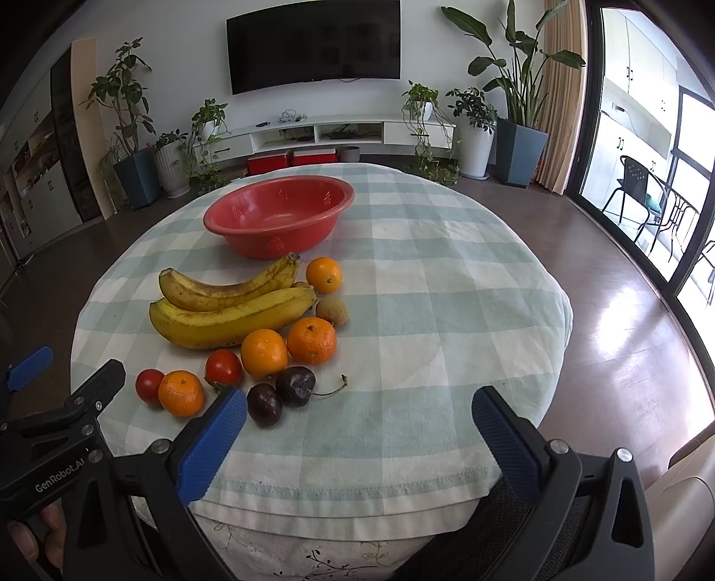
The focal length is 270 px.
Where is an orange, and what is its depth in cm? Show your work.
Position in the image: (311, 335)
Edge pixels: (287, 340), (336, 340)
Size in the image = 336 − 287 = 49 px
True size ≈ 3.8 cm
Depth = focal length × true size / size in the image = 270 × 3.8 / 49 = 20.9 cm
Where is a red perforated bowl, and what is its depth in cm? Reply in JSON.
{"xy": [271, 218], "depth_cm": 38.8}
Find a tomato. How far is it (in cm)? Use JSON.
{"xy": [150, 378], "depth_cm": 17.3}
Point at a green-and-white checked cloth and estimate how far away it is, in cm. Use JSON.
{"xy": [452, 305], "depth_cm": 25.9}
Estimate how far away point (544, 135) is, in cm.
142.7
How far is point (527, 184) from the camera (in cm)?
181.7
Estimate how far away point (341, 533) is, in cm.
12.2
